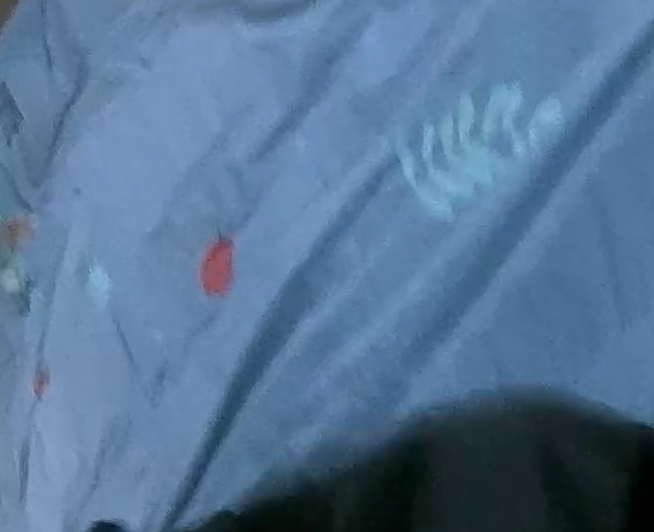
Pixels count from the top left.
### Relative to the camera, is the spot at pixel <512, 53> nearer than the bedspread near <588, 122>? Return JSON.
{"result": false}

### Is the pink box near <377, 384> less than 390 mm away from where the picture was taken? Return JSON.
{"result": null}

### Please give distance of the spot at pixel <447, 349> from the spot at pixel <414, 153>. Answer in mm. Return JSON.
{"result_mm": 102}

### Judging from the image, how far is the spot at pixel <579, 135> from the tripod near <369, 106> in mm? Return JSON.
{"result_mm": null}

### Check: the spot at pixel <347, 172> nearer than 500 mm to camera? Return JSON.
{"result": true}

